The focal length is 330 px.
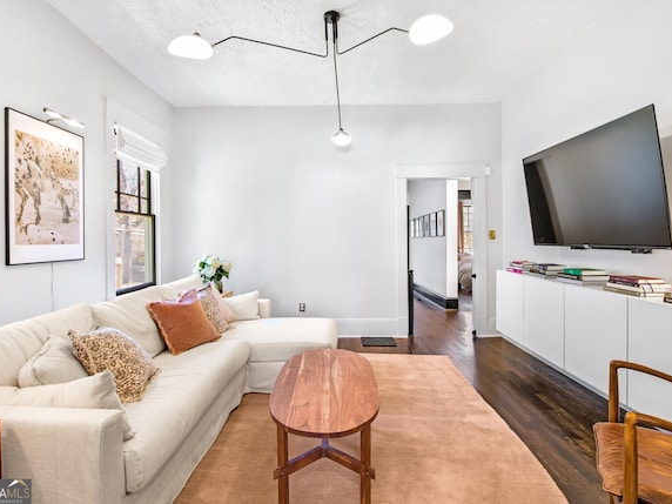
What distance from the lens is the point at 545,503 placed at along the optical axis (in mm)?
1527

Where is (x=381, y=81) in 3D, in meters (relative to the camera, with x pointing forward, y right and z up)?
(3.54, 0.49, 1.85)

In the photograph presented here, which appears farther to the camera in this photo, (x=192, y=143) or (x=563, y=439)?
(x=192, y=143)

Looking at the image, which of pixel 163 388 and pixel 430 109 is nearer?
pixel 163 388

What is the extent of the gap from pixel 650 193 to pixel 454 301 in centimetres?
410

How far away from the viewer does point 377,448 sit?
1915 millimetres

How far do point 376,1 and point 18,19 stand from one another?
7.94 ft

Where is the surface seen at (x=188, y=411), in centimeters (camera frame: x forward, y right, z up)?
(163, -75, -81)

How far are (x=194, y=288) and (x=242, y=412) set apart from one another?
1.37m

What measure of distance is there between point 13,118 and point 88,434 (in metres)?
2.13

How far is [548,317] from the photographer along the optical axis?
116 inches

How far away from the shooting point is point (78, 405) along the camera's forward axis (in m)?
1.25

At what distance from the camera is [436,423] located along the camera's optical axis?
7.17 feet

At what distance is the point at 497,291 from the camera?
151 inches

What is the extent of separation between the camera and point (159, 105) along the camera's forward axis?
3850mm

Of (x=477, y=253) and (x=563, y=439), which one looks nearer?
(x=563, y=439)

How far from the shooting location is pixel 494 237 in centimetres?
425

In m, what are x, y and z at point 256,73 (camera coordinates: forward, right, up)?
(3.36, -0.83, 1.85)

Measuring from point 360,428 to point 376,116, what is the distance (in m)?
3.77

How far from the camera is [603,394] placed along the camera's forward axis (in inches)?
95.6

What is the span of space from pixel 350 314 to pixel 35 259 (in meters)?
3.13

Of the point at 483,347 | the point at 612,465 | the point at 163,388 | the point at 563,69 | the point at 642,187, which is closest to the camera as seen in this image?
the point at 612,465

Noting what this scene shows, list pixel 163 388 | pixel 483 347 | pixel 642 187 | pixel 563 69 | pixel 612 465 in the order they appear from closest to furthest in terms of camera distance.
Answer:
1. pixel 612 465
2. pixel 163 388
3. pixel 642 187
4. pixel 563 69
5. pixel 483 347
